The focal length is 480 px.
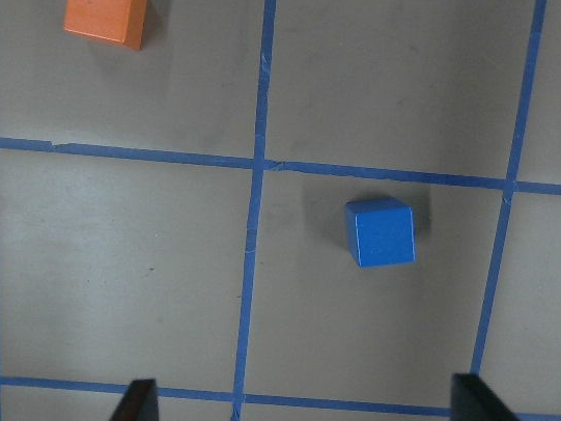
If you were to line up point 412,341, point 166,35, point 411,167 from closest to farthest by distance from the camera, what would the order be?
1. point 166,35
2. point 411,167
3. point 412,341

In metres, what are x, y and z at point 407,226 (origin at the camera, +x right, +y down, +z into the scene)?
(0.106, 0.014, 0.409)

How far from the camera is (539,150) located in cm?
45.3

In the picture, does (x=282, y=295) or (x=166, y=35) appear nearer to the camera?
(x=166, y=35)

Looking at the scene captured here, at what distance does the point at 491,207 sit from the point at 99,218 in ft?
1.208

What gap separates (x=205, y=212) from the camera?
450 millimetres

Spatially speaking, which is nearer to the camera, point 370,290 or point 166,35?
point 166,35

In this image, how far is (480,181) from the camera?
0.456 metres

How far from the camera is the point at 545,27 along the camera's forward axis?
17.07 inches

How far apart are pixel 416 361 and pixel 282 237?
0.186 meters

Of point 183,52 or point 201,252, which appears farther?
point 201,252

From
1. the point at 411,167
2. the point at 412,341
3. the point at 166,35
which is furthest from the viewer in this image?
the point at 412,341

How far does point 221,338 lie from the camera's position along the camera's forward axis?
47.3cm

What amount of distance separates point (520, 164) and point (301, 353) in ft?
0.901

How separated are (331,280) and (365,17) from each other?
242mm

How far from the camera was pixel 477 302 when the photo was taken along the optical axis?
1.568 feet

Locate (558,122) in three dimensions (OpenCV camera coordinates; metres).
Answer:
(0.254, -0.080, 0.449)

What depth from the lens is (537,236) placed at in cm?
46.8

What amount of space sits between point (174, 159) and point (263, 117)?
0.090 m

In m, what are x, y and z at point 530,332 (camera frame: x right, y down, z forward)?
(0.248, 0.121, 0.486)

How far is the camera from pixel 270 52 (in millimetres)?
427

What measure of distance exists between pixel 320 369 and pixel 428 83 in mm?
292

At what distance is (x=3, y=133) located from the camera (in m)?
0.428
